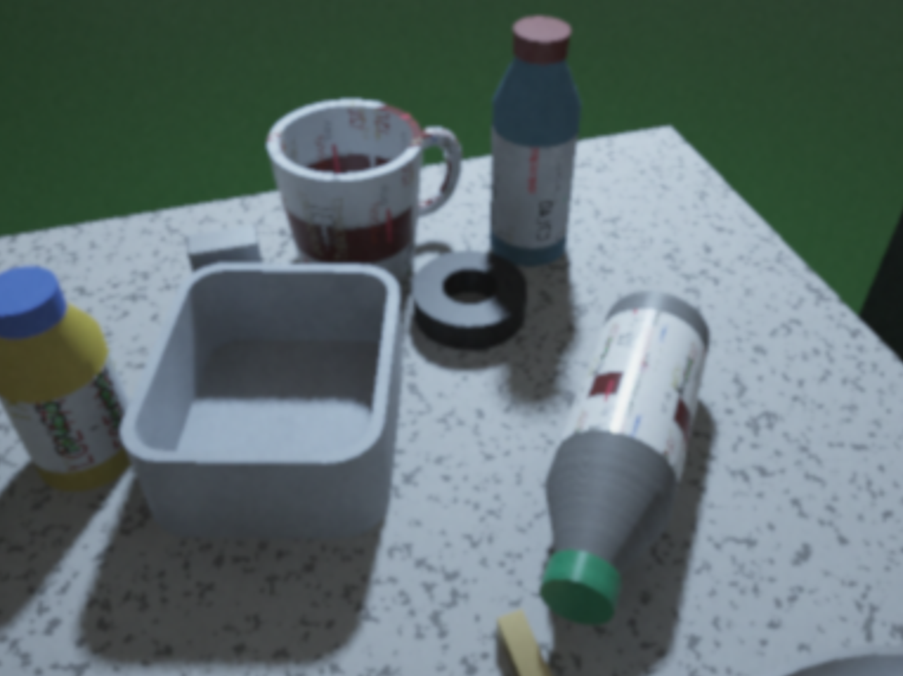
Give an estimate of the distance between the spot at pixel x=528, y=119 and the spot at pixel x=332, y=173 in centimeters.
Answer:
Approx. 13.5 cm.
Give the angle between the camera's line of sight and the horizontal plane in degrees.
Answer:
Approx. 44°.
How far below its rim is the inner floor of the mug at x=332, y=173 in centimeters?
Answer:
Approx. 8.1 cm.
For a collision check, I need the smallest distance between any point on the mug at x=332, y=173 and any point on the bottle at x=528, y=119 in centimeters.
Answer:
Approx. 2.0 cm.
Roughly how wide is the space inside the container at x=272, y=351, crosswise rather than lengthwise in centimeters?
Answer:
Approx. 9.8 cm.
